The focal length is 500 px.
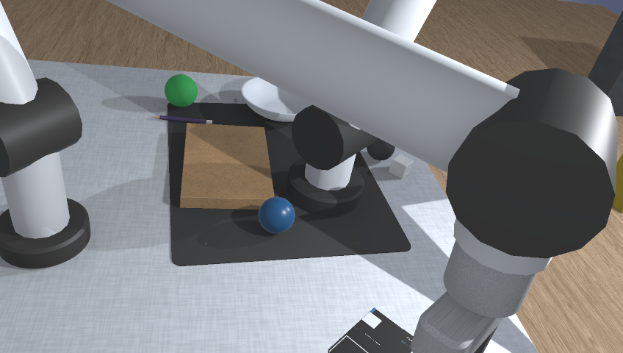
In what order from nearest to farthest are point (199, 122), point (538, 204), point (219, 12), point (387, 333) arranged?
point (538, 204)
point (219, 12)
point (387, 333)
point (199, 122)

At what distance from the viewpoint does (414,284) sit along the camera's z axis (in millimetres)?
741

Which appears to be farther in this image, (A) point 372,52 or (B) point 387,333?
(B) point 387,333

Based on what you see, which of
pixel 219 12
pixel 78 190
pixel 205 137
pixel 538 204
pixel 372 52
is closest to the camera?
pixel 538 204

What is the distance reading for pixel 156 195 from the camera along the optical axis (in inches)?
31.87

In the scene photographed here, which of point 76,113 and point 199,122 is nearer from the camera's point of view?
point 76,113

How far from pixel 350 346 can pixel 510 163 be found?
11.04 inches

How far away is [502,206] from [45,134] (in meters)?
0.506

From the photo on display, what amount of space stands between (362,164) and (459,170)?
683mm

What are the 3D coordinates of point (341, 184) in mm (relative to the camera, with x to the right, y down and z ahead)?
(50, 14, 835)

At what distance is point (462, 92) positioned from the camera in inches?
11.84

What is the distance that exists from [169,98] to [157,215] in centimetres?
32.9

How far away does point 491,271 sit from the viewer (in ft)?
1.101

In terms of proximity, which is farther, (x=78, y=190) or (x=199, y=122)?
(x=199, y=122)

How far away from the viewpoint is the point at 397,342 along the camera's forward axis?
1.611ft

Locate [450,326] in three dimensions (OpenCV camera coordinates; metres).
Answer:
(0.097, 0.105, 0.348)

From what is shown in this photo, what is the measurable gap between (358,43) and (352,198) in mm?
526

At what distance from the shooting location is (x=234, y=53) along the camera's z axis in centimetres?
35.3

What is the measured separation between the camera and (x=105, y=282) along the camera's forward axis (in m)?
0.654

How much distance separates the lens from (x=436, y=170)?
2.388m

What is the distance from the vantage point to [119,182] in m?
0.820

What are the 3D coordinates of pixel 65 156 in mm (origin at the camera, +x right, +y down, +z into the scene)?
(-423, -35, 853)

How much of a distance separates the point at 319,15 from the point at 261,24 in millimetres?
39
